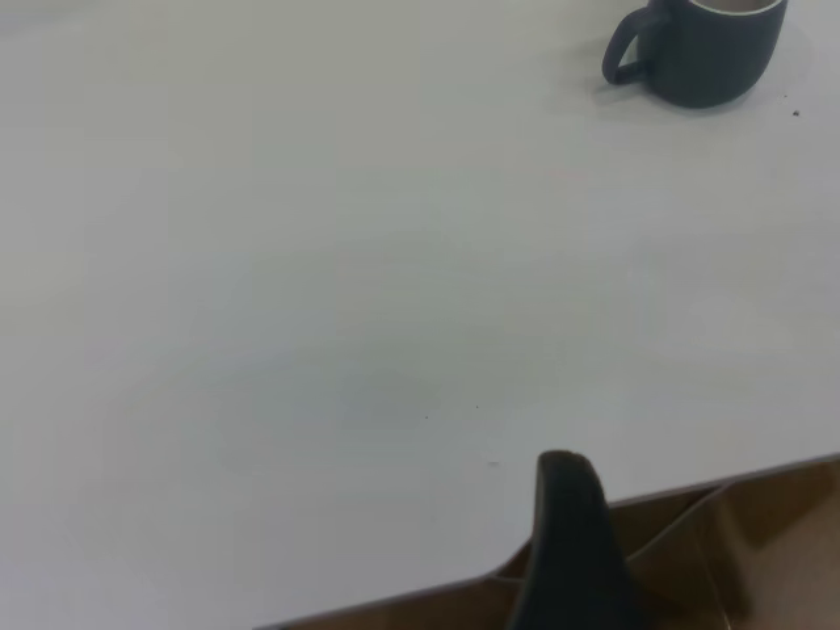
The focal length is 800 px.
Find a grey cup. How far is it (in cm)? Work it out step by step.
Pixel: (696, 59)
Edges: (605, 54), (772, 54)
Apparent size = 772 - 605 = 167 px
Real size ≈ 11.0 cm
Distance from the camera = focal length * real size / apparent size = 800 * 11.0 / 167 = 52.7 cm
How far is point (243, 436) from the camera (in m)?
0.48
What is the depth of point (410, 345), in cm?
50.6
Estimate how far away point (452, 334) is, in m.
0.51
